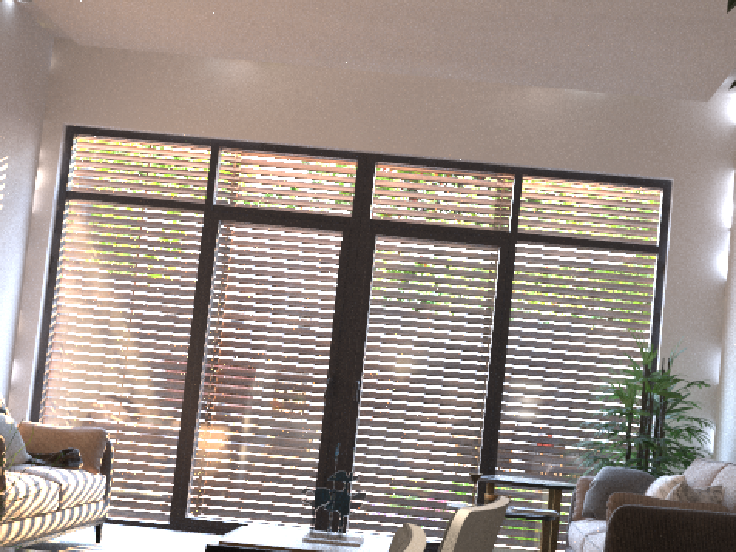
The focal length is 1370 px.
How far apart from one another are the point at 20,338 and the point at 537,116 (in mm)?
4141

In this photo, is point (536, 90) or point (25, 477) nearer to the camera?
point (25, 477)

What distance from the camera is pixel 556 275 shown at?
399 inches

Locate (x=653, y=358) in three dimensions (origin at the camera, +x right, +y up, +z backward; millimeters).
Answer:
(1912, -553, -9057)

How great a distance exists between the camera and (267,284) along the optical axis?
10.3m

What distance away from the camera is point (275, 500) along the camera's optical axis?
33.1 ft

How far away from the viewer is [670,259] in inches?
390

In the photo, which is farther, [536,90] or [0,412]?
[536,90]

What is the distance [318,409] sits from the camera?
1015cm

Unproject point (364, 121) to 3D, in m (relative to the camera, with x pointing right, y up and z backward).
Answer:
(-0.02, 1.15, -10.16)

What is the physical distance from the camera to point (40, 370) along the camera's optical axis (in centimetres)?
1024

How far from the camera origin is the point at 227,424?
10.2 meters

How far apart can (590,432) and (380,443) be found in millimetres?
1550

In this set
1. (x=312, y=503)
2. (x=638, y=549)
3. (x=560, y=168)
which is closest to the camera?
(x=638, y=549)

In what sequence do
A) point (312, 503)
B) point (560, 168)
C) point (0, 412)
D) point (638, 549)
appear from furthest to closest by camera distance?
point (560, 168) → point (0, 412) → point (312, 503) → point (638, 549)

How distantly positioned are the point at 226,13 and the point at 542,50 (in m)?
2.03

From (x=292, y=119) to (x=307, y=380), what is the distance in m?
1.94

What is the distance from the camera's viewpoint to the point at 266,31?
908 centimetres

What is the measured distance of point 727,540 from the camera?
6.40 meters

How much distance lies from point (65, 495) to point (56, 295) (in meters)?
2.77

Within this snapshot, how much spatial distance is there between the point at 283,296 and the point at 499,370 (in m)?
1.70

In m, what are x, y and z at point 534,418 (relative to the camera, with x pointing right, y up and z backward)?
(1.23, -1.05, -10.03)
